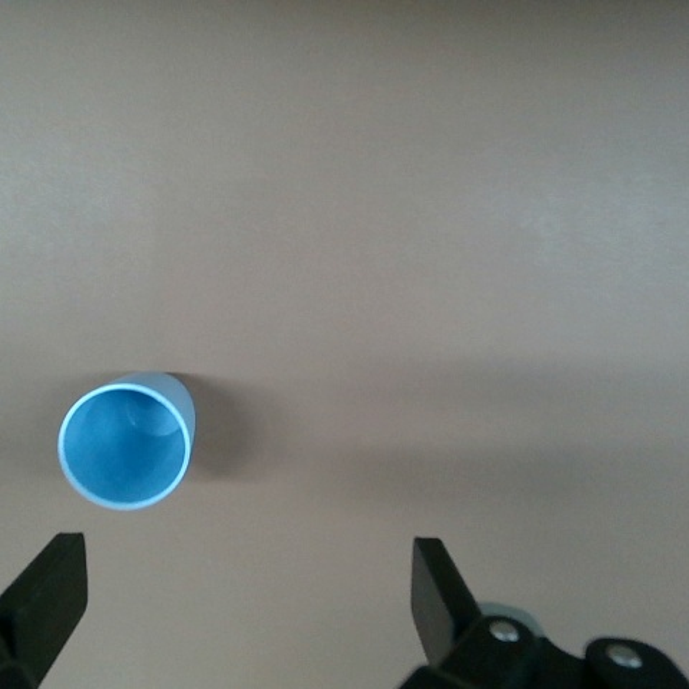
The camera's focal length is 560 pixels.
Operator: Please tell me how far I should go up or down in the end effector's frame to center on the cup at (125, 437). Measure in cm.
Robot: 3.8 cm down
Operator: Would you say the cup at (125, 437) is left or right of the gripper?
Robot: left
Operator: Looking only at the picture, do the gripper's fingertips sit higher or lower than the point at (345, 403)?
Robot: lower
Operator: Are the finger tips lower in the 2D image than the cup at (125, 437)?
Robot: yes
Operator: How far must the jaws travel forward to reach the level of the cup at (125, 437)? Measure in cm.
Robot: 25.4 cm
